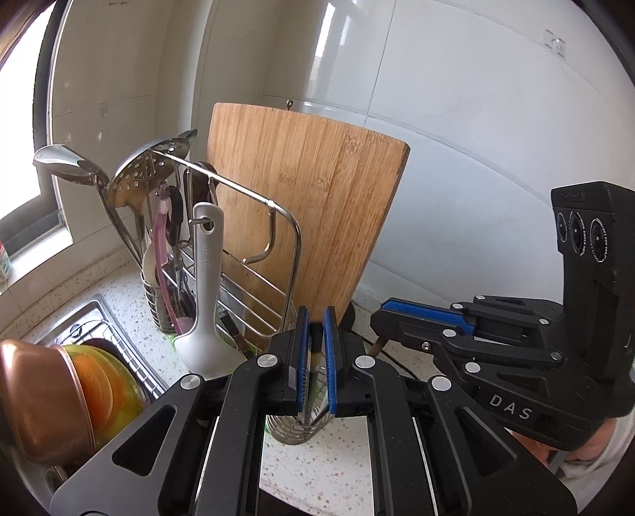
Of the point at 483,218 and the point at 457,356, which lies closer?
the point at 457,356

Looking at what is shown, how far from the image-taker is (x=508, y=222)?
35.5 cm

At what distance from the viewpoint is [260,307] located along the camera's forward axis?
0.327 m

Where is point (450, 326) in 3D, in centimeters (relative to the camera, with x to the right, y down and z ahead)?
(7.2, 3.6, 11.1)

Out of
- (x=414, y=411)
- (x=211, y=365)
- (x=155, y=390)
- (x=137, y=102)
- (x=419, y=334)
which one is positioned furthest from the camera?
(x=137, y=102)

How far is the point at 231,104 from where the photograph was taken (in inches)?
9.22

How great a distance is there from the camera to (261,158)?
0.240m

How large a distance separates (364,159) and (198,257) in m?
0.149

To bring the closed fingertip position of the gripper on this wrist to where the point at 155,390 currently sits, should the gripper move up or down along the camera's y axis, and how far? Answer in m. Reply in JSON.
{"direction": "down", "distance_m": 0.207}

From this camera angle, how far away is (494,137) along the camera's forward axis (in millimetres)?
305

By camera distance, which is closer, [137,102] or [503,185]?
[503,185]

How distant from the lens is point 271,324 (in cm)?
32.8

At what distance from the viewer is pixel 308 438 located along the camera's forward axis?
257 millimetres

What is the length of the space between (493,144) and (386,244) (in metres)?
0.312

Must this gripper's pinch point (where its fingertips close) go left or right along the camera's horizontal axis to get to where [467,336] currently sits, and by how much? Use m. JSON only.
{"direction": "right", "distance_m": 0.075}

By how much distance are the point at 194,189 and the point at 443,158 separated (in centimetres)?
41.1

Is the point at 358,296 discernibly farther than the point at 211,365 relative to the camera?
Yes

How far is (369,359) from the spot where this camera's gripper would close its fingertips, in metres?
0.054

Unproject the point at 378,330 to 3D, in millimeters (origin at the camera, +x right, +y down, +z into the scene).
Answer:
(40, 43, 140)

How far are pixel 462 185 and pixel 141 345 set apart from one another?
27.40 inches

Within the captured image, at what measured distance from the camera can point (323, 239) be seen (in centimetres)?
23.5

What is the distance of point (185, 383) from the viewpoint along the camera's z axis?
0.064 meters

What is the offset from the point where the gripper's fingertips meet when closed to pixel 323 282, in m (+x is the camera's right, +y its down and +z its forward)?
(0.011, -0.010, 0.123)

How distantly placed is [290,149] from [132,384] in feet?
1.583

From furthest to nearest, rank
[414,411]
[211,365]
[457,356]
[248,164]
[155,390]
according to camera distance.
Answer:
[155,390], [248,164], [211,365], [457,356], [414,411]

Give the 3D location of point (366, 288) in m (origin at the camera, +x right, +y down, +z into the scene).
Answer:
(0.132, 0.074, 0.596)

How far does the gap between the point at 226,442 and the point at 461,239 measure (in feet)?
1.648
